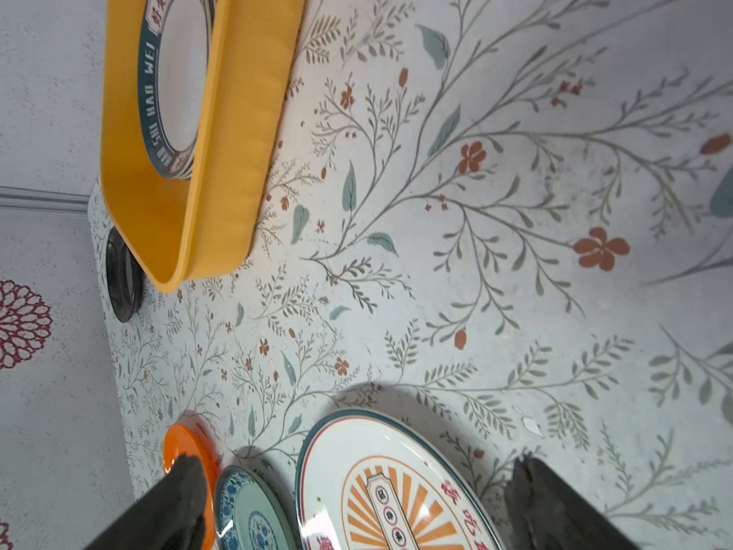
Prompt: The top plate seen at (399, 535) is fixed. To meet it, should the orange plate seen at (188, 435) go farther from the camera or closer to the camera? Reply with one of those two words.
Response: closer

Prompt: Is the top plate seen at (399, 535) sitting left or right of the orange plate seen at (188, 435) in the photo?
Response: right

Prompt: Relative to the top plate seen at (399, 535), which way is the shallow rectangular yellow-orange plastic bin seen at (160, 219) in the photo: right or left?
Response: left

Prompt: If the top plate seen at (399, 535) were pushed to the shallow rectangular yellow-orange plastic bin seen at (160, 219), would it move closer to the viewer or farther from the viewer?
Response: farther

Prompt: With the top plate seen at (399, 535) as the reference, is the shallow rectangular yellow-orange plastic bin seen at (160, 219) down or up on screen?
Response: up

